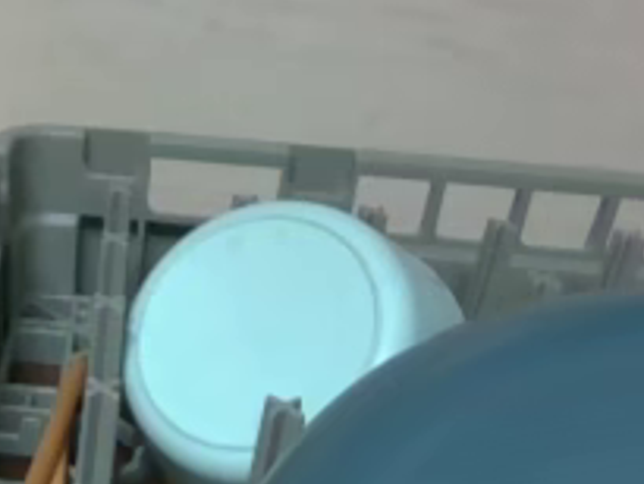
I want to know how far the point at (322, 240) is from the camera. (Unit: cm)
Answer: 34.5 centimeters
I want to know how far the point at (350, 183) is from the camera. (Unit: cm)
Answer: 50.3 centimeters
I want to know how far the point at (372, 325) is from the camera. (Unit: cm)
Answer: 32.3 centimeters
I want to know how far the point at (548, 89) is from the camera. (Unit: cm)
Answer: 61.9 centimeters
